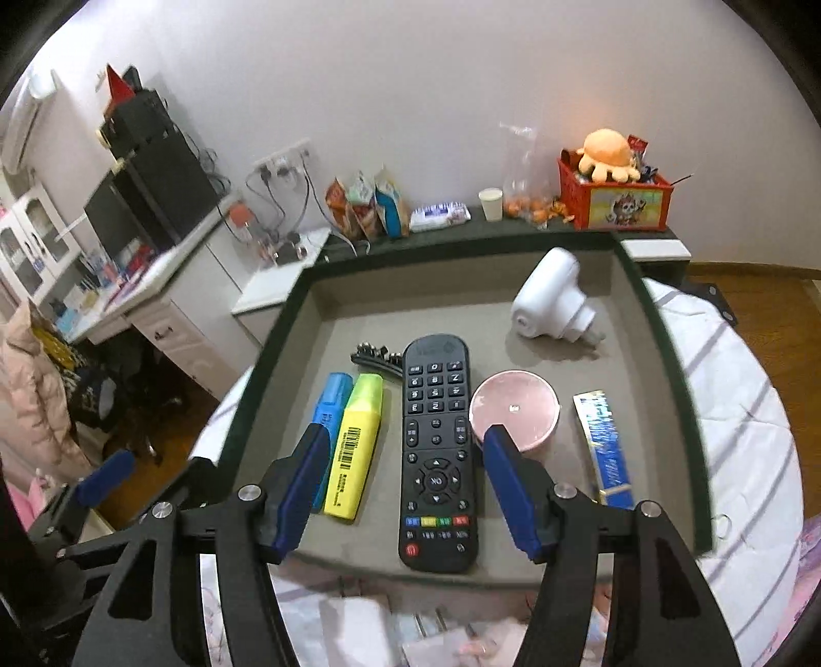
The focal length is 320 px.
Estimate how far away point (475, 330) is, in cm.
25.1
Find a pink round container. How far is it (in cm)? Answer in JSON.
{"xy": [516, 411], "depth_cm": 14.4}
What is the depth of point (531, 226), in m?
0.839
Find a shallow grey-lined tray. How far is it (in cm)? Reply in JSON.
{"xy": [288, 329], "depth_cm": 26.0}
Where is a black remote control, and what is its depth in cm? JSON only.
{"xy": [436, 452], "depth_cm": 17.9}
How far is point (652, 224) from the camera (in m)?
0.681
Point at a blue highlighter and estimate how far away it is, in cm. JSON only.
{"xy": [329, 411], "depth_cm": 22.3}
